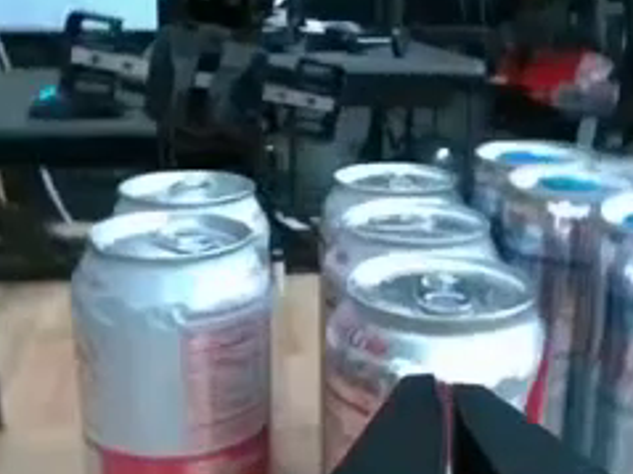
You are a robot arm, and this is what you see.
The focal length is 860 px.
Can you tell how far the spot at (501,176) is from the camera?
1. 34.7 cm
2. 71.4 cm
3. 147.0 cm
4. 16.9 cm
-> 1.
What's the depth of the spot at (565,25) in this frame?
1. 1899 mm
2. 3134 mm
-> 2.
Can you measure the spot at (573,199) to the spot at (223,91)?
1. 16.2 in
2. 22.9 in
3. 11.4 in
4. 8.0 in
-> 3.
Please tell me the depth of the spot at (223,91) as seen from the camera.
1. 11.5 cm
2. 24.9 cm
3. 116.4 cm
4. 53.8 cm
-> 4.
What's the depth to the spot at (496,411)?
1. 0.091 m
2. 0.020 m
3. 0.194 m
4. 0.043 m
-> 1.
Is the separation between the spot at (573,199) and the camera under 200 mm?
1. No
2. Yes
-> 1.
